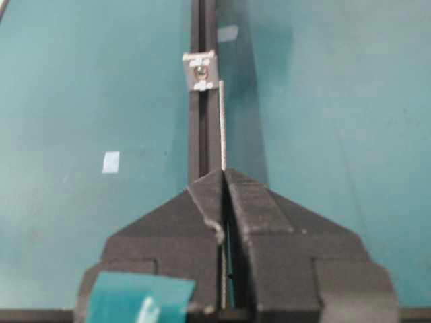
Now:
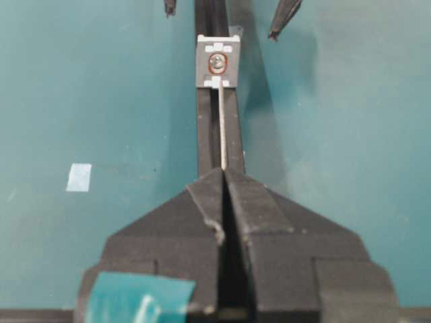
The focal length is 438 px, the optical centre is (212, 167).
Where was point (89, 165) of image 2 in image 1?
[118, 152]
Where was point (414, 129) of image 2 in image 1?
[372, 105]
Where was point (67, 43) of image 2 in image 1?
[97, 57]
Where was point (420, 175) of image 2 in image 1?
[372, 143]
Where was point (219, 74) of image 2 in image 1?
[204, 79]
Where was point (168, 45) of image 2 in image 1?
[175, 51]
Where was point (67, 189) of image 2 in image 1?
[103, 172]
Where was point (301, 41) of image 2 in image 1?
[285, 36]
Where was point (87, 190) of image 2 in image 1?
[117, 171]
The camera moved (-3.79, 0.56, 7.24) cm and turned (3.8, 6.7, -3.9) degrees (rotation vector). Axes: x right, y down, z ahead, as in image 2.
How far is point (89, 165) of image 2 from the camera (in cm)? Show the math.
In image 1: (118, 152)
Lens distortion: small
Corrected for the turn = (118, 152) rotated by (-3.8, -6.7, 3.9) degrees = (63, 173)
Disparity in x = 63 - 89 = -26 px
Pixels from centre = 63 - 212 = -149 px
Depth = (focal length × move right - pixels from centre × move ahead) / disparity = (438 × (-3.79) - (-149) × 7.24) / (-26) = (-1660.02 - (-1078.76)) / (-26) = -581.26 / (-26) = 22.4 cm
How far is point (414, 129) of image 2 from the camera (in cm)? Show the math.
In image 1: (372, 105)
Lens distortion: small
Corrected for the turn = (372, 105) rotated by (-3.8, -6.7, 3.9) degrees = (318, 145)
Disparity in x = 318 - 414 = -96 px
Pixels from centre = 318 - 212 = 106 px
Depth = (focal length × move right - pixels from centre × move ahead) / disparity = (438 × (-3.79) - 106 × 7.24) / (-96) = (-1660.02 - 767.44) / (-96) = -2427.46 / (-96) = 25.3 cm
